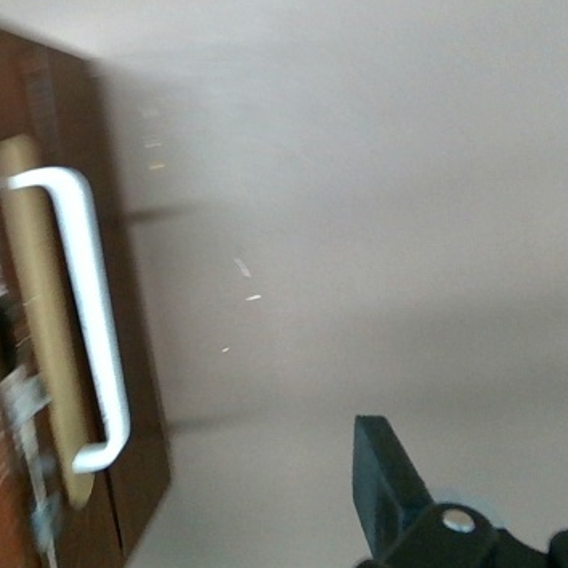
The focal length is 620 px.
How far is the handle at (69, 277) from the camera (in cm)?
33.1
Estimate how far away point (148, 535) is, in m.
0.50
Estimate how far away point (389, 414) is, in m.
0.46
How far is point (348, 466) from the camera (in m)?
0.47
